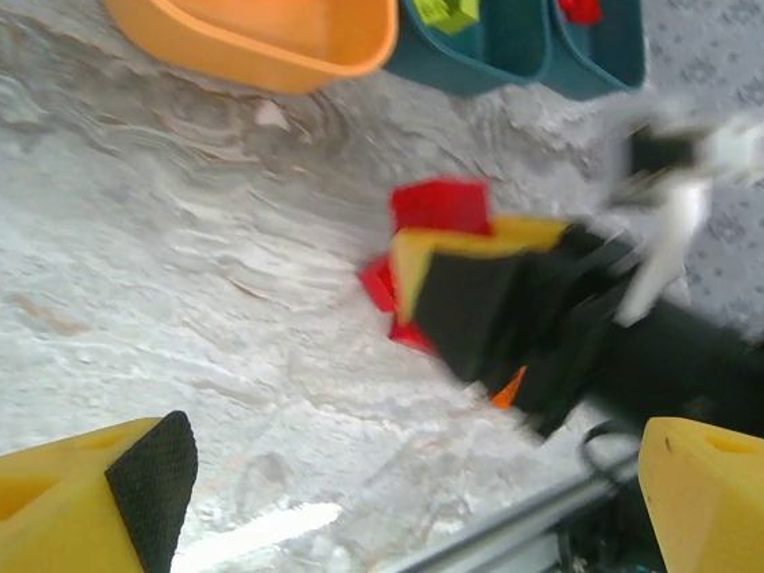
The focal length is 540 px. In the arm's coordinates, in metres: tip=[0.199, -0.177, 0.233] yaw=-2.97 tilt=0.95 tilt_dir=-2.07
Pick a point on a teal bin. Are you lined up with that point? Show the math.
Teal bin: at (502, 51)
Spot straight below the gripper: (113, 406)
Offset right in the picture ≈ 0.265 m
Offset up in the picture ≈ 0.291 m
Picture right, in the arm's axes = (cos(yaw), sin(yaw)) = (cos(-2.97), sin(-2.97)) = (-0.985, -0.171)
Picture up, in the arm's axes = (-sin(yaw), cos(yaw)) = (0.171, -0.985)
Move = offset right × picture right + offset up × picture up = 0.265 × (-0.985, -0.171) + 0.291 × (0.171, -0.985) = (-0.211, -0.332) m
New position = tip + move = (0.199, -0.177) + (-0.211, -0.332) = (-0.012, -0.509) m
Distance to move = √((-0.211)² + (-0.332)²) = 0.393 m
Lined up (within 0.02 m)? 0.393 ≥ 0.02, so no
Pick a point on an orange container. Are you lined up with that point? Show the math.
Orange container: at (257, 21)
Spot straight below the gripper: (113, 406)
Offset right in the picture ≈ 0.052 m
Offset up in the picture ≈ 0.234 m
Picture right, in the arm's axes = (cos(yaw), sin(yaw)) = (cos(-2.97), sin(-2.97)) = (-0.985, -0.171)
Picture up, in the arm's axes = (-sin(yaw), cos(yaw)) = (0.171, -0.985)
Move = offset right × picture right + offset up × picture up = 0.052 × (-0.985, -0.171) + 0.234 × (0.171, -0.985) = (-0.011, -0.239) m
New position = tip + move = (0.199, -0.177) + (-0.011, -0.239) = (0.188, -0.416) m
Distance to move = √((-0.011)² + (-0.239)²) = 0.239 m
Lined up (within 0.02 m)? 0.239 ≥ 0.02, so no
